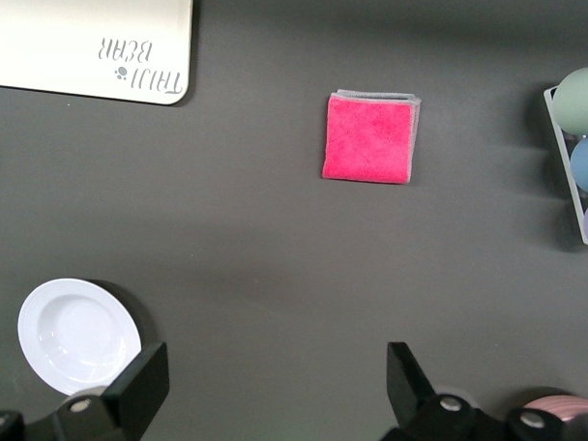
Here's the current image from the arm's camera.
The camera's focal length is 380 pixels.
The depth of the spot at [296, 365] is 0.62 metres.
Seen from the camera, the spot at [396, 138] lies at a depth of 0.51 metres.
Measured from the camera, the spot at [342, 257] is 0.57 metres away.
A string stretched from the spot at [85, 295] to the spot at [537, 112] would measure 0.73 metres.
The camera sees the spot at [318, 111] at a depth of 0.53 metres.
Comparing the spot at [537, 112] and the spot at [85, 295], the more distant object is the spot at [85, 295].
